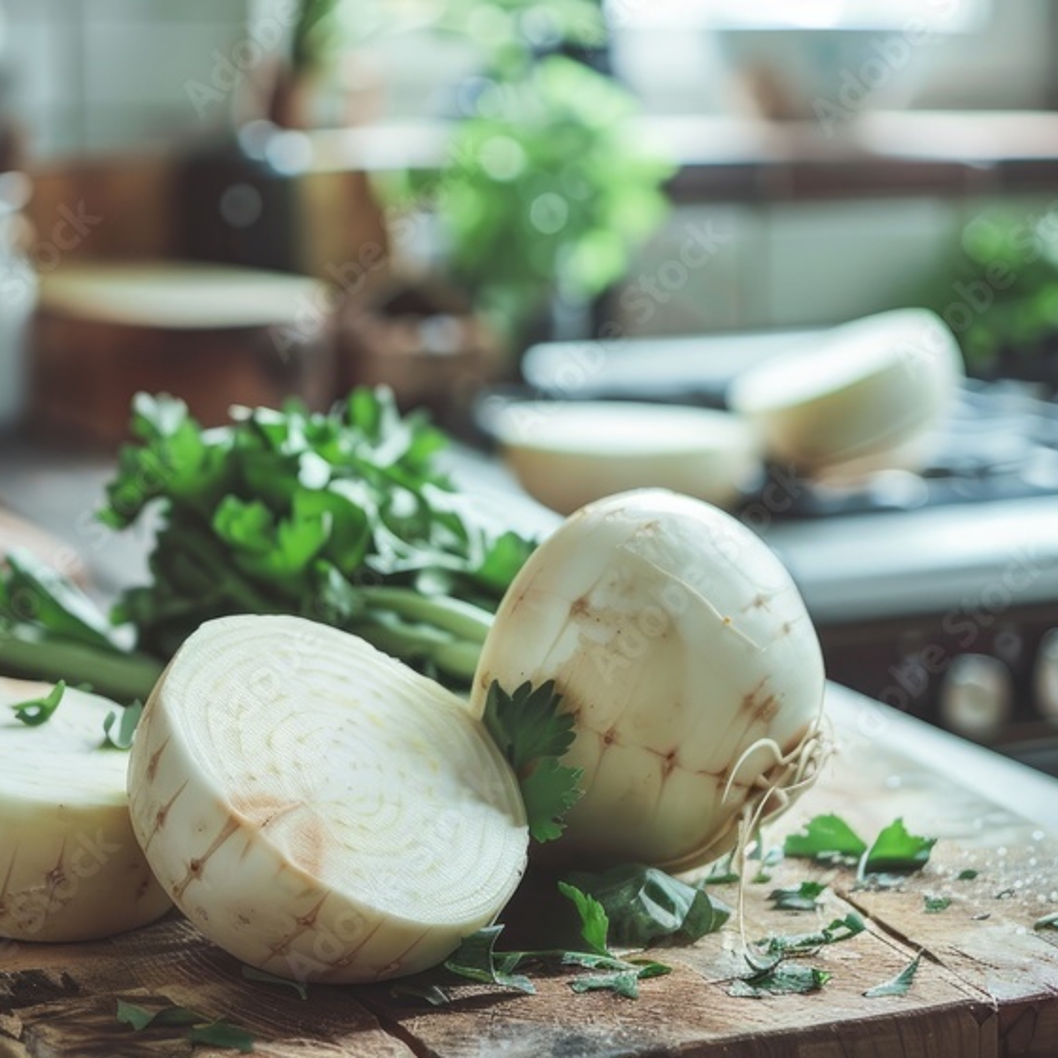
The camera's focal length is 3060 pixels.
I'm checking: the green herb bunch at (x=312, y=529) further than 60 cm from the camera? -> yep
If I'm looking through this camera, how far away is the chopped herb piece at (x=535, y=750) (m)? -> 0.897 m
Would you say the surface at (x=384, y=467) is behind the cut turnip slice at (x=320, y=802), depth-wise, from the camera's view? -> yep
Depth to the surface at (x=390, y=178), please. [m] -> 1.905 m
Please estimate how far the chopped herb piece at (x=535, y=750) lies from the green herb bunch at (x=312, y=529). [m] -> 0.127 m
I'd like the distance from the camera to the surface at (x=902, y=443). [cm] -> 152.9 cm
